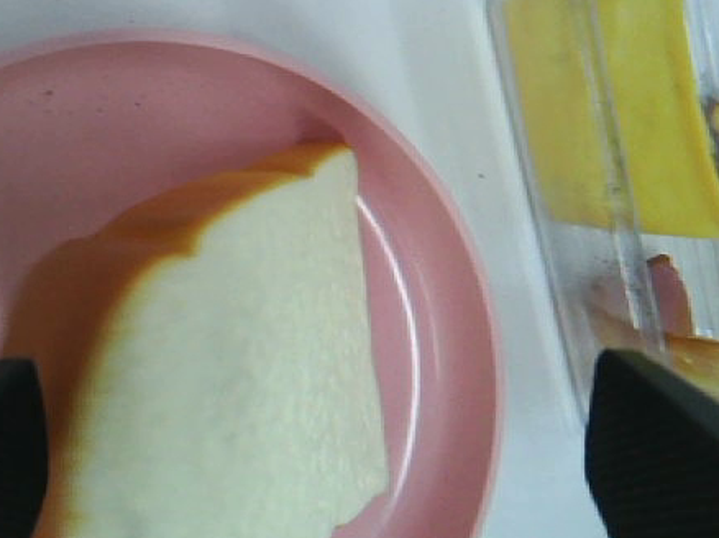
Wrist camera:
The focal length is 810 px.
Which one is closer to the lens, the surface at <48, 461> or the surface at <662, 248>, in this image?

The surface at <48, 461>, it seems.

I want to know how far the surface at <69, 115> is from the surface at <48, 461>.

I'd say 0.111 m.

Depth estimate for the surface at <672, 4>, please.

The depth is 0.216 m.

